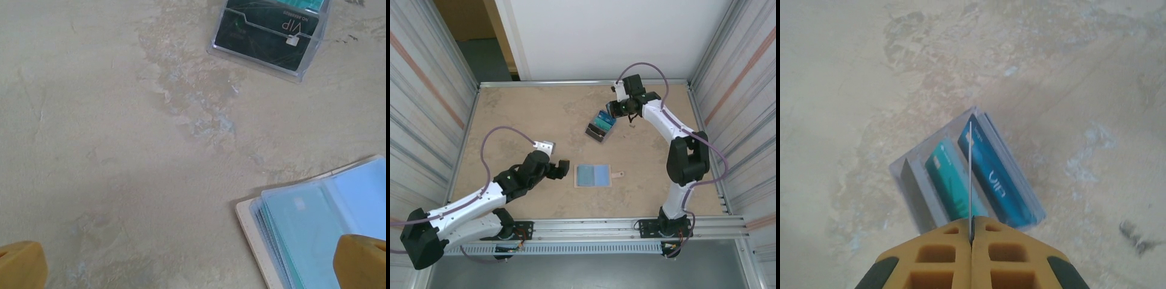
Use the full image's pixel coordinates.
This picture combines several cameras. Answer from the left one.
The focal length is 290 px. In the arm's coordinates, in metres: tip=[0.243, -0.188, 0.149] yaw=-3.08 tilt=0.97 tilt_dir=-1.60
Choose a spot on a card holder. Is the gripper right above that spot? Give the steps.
Card holder: at (337, 229)
Where the gripper would land: (159, 280)
Error right in the image ≈ 0.141 m
Error up in the image ≈ 0.040 m
Image right, in the arm's axes = (cos(yaw), sin(yaw)) = (cos(-3.08), sin(-3.08)) = (-0.998, -0.062)
Image up, in the arm's axes = (-sin(yaw), cos(yaw)) = (0.062, -0.998)
Move = error right × image right + error up × image up = 0.141 × (-0.998, -0.062) + 0.040 × (0.062, -0.998) = (-0.138, -0.049) m
Target = tip + move = (0.243, -0.188) + (-0.138, -0.049) = (0.105, -0.237) m
Distance to move = √((-0.138)² + (-0.049)²) = 0.146 m
Lined up (within 0.02 m)? 0.146 ≥ 0.02, so no
